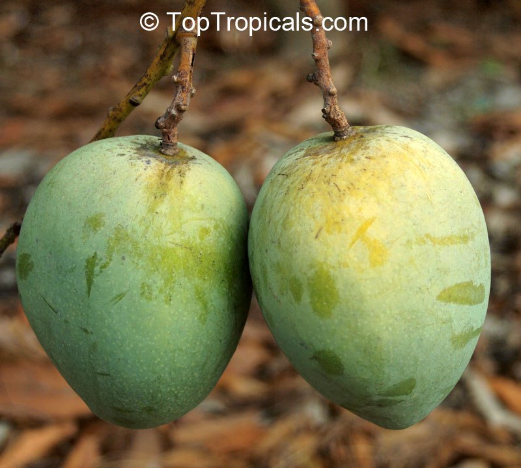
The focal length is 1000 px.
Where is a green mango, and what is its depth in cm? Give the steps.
Position in the image: (373, 269)
Edges: (347, 139), (402, 425)
Span in the image = √((402 - 347)² + (425 - 139)²) = 291 px
Real span ≈ 10.8 cm
Distance = focal length × real span / span in the image = 1000 × 10.8 / 291 = 37.1 cm
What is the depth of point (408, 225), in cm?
36.2
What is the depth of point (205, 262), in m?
0.384
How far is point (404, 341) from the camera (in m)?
0.365
